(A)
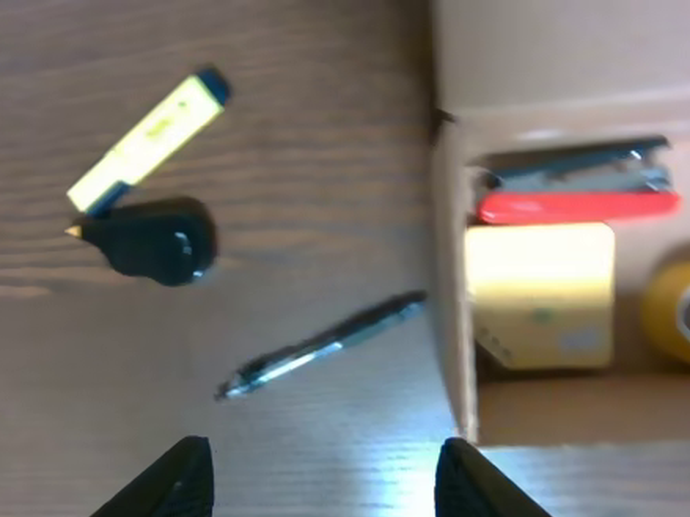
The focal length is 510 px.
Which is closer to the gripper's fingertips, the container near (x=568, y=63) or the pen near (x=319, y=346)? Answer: the container
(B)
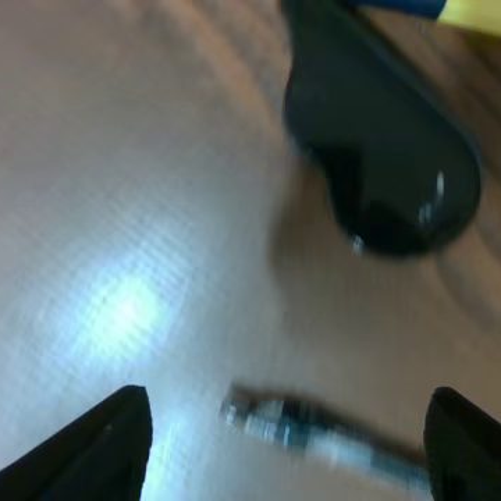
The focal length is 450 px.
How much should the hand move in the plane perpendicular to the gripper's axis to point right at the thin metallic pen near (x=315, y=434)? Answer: 1.2 cm right, 6.1 cm down
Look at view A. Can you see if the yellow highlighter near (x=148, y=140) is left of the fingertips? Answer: yes
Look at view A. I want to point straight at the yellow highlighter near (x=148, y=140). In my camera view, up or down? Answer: up
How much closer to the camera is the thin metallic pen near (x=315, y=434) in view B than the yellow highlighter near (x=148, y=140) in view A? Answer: 13.9 cm
